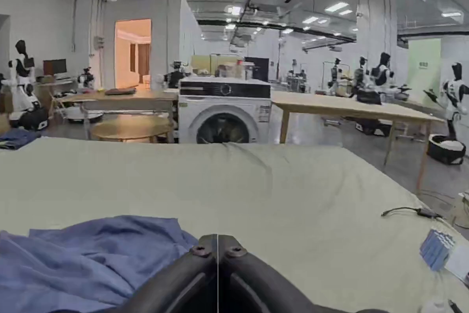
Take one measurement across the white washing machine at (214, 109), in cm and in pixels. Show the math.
Real size ≈ 57.4 cm
Edges: (178, 109), (270, 111)
Size in the image = √((270 − 178)² + (111 − 109)²) = 92 px
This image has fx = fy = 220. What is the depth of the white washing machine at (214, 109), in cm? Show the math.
Depth = focal length × real size ÷ size in the image = 220 × 57.4 ÷ 92 = 137.3 cm
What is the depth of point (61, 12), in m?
4.342
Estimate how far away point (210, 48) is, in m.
7.401
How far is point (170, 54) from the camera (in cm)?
585.1
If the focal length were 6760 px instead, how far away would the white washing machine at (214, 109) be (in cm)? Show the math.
Depth = focal length × real size ÷ size in the image = 6760 × 57.4 ÷ 92 = 4217.7 cm
